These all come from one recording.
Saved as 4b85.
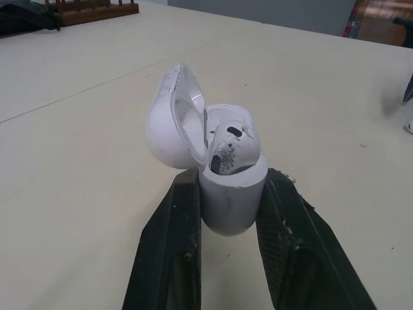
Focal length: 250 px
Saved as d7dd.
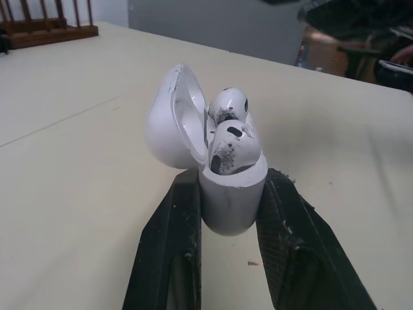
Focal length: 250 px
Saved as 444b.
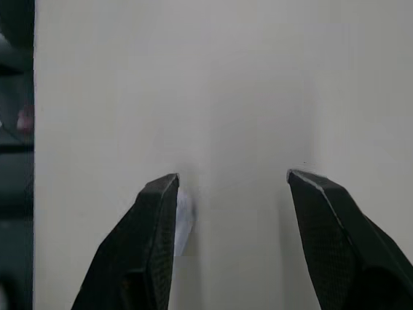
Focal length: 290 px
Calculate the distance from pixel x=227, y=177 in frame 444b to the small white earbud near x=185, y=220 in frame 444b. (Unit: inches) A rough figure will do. 1
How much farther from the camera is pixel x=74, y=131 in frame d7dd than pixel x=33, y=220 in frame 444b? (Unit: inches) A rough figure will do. 4
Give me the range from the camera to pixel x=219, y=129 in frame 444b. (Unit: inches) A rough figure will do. 5
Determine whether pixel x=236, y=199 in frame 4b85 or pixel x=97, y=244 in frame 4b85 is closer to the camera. pixel x=236, y=199 in frame 4b85
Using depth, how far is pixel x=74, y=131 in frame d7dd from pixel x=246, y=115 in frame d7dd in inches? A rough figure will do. 8
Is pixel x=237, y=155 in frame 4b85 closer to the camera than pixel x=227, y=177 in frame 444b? yes
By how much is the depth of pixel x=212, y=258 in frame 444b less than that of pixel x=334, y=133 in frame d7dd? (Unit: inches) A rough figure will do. 6
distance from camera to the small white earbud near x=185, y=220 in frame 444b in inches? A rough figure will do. 5
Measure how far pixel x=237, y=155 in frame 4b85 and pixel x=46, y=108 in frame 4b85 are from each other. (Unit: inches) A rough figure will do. 10
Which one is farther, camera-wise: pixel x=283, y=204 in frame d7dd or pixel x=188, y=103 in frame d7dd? pixel x=188, y=103 in frame d7dd
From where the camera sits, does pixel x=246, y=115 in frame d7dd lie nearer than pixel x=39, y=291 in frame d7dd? yes
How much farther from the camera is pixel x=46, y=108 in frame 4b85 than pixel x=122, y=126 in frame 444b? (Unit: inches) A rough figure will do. 4
